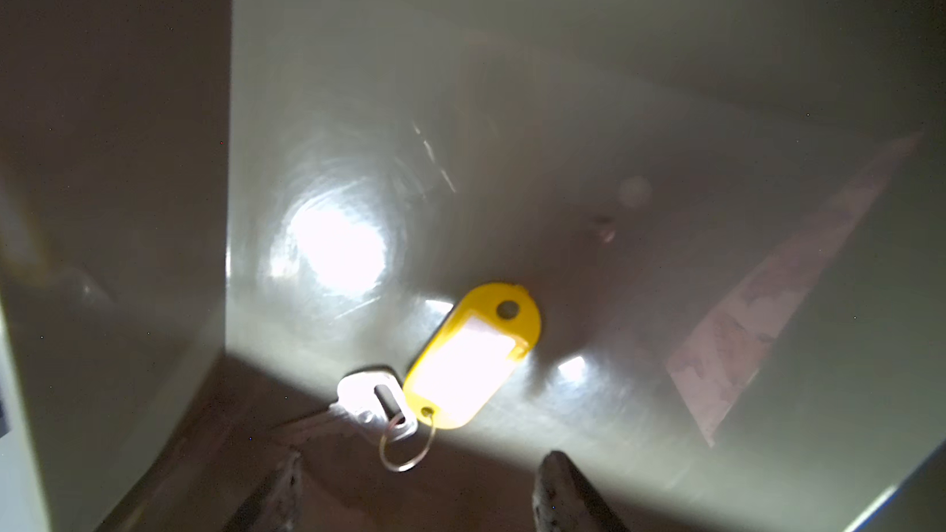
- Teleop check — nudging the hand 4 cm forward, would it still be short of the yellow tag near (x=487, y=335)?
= no
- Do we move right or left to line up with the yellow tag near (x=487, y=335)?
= right
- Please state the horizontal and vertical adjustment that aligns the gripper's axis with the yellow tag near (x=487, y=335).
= right 1.6 cm, up 2.6 cm
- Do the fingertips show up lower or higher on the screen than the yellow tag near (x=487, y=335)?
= lower
